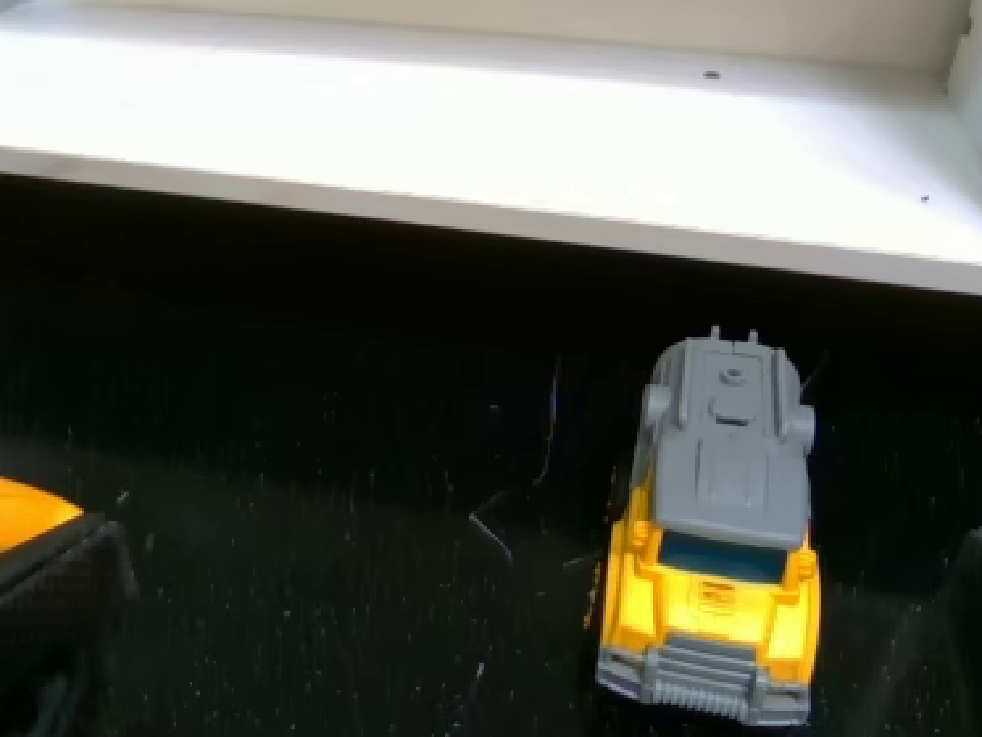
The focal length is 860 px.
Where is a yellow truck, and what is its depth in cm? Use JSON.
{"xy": [712, 577], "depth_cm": 22.1}
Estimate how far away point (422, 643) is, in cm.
26.0
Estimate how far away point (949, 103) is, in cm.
37.9
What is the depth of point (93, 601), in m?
0.094
